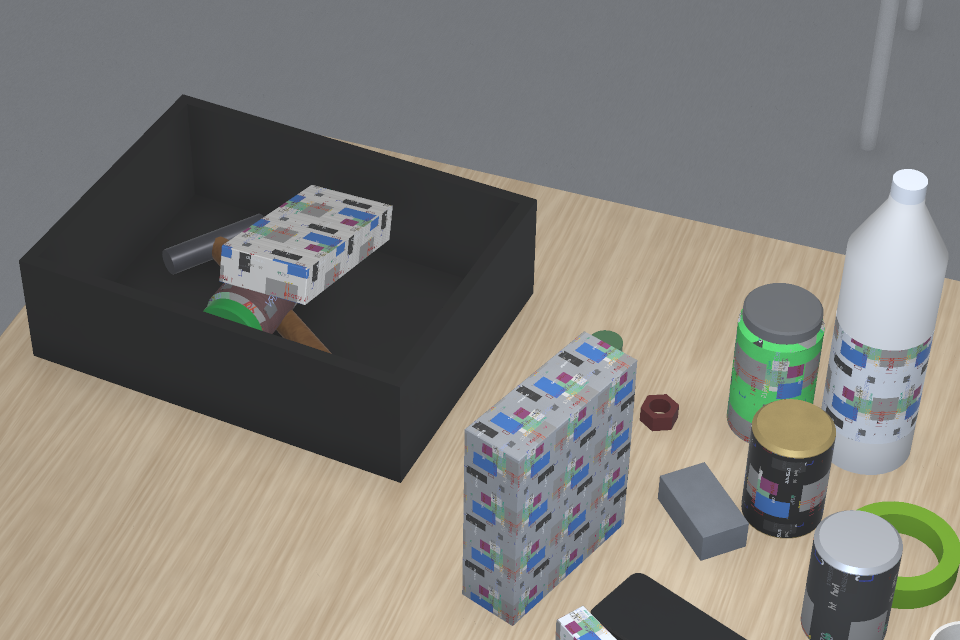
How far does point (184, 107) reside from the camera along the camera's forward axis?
230.4 centimetres

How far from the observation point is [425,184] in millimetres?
2231

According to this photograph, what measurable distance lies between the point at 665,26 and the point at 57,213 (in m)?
1.146

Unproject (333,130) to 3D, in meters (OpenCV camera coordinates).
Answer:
(-0.245, -0.316, 3.756)

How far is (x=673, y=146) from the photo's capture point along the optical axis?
373.6 cm

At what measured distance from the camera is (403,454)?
80.80 inches

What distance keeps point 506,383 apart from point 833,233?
1508 millimetres

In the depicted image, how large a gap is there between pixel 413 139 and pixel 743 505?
180.3cm

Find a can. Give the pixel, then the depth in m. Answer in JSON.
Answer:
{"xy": [788, 468], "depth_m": 1.960}

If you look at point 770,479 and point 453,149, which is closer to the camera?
point 770,479

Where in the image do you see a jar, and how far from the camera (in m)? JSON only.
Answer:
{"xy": [774, 352], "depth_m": 2.025}

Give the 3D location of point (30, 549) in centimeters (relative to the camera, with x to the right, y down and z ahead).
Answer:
(-40.0, 20.4, 199.9)

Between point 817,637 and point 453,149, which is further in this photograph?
point 453,149

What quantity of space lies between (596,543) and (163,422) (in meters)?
0.433

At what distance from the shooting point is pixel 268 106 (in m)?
3.804

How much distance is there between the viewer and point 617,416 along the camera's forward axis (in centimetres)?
192.0

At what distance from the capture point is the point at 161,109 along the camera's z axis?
379.3cm

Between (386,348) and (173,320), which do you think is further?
(386,348)

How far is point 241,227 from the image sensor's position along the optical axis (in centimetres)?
230.2
